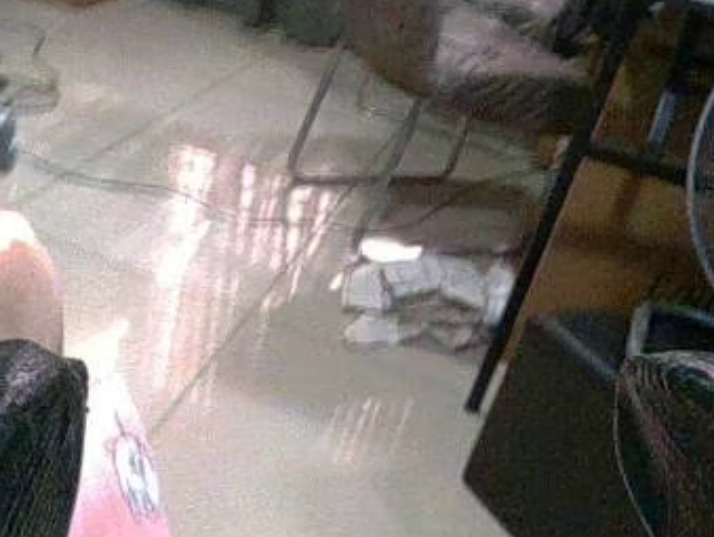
Find out if the spot at (350, 519) is farther than 65 cm from the camera
Yes or no?
Yes
Pick the farther one: the spot at (9, 455) or the spot at (375, 485). Answer in a sentence.
The more distant is the spot at (375, 485).
Compute the depth of the spot at (226, 325) in camera coordinates. A rough figure will do. Tell me briefly.
Roughly 136 cm.
